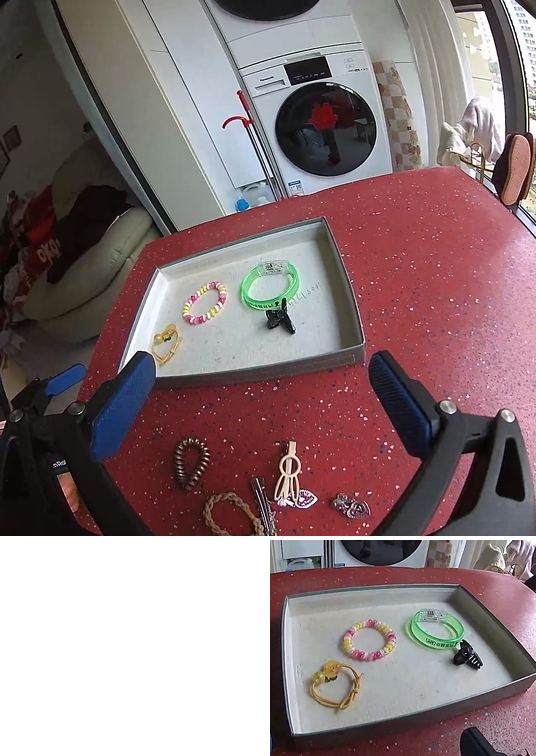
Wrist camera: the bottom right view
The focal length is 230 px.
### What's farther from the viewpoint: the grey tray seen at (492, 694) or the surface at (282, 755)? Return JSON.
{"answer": "grey tray seen at (492, 694)"}

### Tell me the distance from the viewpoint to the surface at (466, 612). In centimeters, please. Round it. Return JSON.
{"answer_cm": 38}

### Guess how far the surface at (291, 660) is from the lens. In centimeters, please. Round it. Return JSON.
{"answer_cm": 23}

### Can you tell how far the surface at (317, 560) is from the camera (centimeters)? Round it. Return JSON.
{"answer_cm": 119}

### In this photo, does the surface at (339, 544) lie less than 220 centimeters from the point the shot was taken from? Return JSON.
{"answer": true}

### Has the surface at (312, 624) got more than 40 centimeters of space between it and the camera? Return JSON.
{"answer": false}

